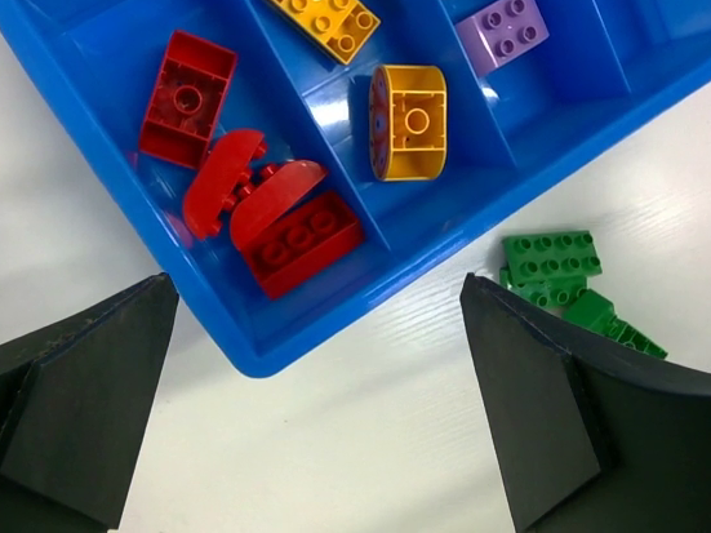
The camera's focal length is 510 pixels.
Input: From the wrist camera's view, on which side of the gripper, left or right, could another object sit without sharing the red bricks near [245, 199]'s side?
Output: right
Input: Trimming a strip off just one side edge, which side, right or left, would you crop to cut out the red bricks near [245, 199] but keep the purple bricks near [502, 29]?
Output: left
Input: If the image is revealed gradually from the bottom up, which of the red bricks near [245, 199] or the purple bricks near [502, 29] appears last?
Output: the purple bricks
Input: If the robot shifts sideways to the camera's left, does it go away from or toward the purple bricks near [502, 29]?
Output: away from
